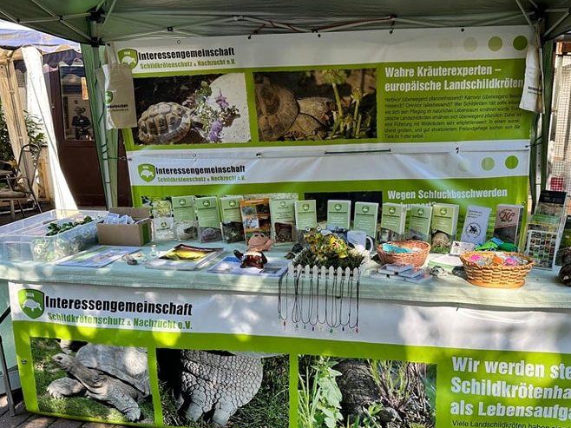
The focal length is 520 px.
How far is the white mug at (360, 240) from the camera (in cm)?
301.4
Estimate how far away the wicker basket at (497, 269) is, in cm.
243.2
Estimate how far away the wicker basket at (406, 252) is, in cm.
267.2
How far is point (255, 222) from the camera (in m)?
3.248
